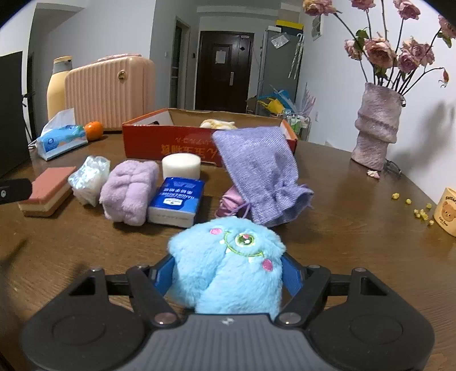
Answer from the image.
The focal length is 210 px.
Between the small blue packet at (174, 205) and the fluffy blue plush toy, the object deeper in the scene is the small blue packet.
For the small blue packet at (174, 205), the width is 53 millimeters.
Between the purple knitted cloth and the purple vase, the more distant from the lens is the purple vase.
